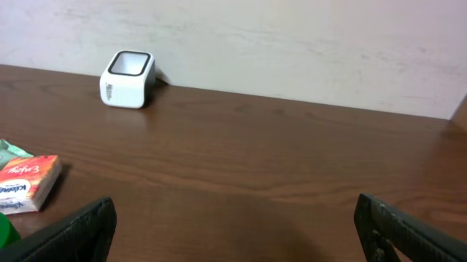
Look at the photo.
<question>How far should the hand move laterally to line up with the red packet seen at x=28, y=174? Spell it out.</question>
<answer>Left twenty-three centimetres</answer>
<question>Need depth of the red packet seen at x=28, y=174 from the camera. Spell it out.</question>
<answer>Twenty-seven centimetres</answer>
